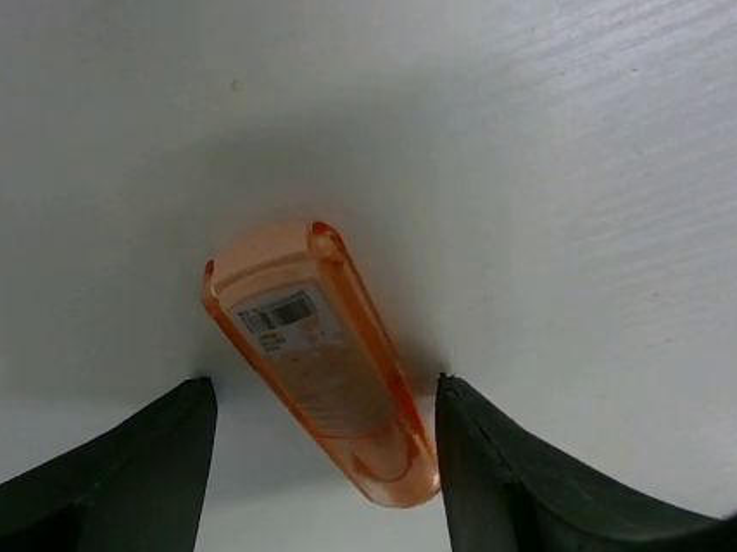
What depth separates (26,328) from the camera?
0.133 metres

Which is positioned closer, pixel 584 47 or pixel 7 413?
pixel 584 47

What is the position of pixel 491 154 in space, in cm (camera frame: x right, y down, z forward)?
(2.1, -2.1, 11.7)

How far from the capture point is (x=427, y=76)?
10.7 cm

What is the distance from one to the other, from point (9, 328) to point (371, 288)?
0.239 feet

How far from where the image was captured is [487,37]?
104mm

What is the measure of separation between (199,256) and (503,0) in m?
0.067

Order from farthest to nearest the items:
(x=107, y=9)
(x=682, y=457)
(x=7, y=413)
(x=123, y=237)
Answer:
1. (x=682, y=457)
2. (x=7, y=413)
3. (x=123, y=237)
4. (x=107, y=9)

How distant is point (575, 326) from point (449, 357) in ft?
0.090

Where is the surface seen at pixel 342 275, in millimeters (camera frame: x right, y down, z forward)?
(-5, 0, 120)

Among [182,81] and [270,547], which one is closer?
[182,81]

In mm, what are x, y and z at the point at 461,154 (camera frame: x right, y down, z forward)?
(16, -21, 116)

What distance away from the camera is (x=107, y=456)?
94mm

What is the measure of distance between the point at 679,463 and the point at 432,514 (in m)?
0.067

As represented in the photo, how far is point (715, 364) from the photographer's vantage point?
0.509 feet

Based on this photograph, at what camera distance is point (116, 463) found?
0.297 feet

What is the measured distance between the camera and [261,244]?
0.118 m

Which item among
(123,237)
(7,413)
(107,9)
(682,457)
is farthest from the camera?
(682,457)

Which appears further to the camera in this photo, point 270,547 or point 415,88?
point 270,547

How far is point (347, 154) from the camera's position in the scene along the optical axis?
0.115 metres

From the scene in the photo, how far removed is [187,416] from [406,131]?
0.212ft

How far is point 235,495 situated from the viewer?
173 millimetres

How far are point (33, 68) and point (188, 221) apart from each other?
0.034 m
